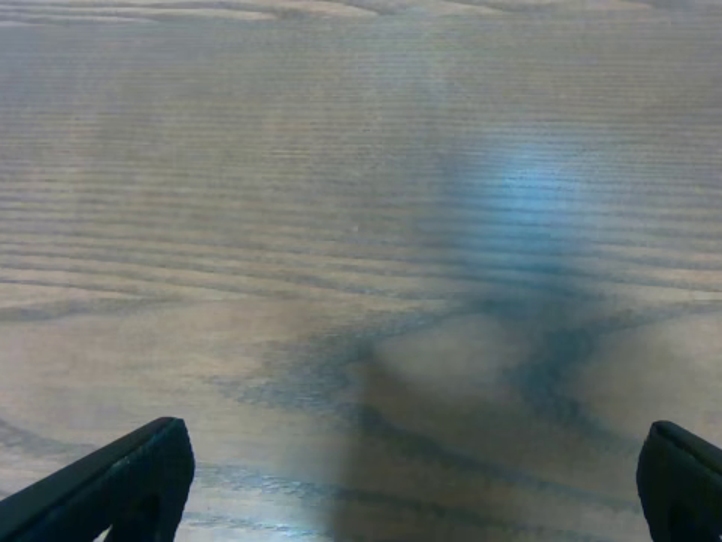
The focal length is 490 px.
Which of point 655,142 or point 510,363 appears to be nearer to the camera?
point 510,363

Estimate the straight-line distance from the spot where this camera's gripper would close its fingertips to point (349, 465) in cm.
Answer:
9.9

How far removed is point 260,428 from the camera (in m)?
0.196

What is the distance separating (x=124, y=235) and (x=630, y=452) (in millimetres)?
239

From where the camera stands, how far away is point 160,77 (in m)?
0.286

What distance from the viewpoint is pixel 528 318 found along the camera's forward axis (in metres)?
0.197

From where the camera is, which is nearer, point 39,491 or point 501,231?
point 39,491

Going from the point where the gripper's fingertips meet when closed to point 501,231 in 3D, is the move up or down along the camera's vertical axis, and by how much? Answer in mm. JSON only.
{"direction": "up", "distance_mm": 52}

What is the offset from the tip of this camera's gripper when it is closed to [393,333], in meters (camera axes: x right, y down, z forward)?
(0.005, -0.008, 0.109)

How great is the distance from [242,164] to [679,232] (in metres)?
0.208

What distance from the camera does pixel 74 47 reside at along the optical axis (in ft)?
1.007

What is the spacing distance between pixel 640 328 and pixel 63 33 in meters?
0.360

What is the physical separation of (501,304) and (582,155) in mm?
88

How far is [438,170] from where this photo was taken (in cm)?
23.4

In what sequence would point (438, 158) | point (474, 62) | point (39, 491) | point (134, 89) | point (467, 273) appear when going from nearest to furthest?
1. point (39, 491)
2. point (467, 273)
3. point (438, 158)
4. point (474, 62)
5. point (134, 89)

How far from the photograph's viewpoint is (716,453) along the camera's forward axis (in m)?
0.071

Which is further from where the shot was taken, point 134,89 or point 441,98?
point 134,89

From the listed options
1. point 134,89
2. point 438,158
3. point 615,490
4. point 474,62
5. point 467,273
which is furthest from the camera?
point 134,89

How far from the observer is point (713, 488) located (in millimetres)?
66

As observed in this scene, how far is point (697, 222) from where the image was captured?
0.668 ft

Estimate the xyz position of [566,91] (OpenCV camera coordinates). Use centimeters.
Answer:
(10.7, -9.4, 24.4)

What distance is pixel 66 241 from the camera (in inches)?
9.70

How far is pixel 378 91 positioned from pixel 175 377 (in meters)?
0.171

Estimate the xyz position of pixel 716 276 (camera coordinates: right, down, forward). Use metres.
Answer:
(0.151, 0.002, 0.193)

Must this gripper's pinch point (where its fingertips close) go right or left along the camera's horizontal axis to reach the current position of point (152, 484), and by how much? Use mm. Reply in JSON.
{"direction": "left", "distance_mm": 45}

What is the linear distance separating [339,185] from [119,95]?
143mm

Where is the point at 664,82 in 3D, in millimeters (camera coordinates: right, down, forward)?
(157, -98, 238)
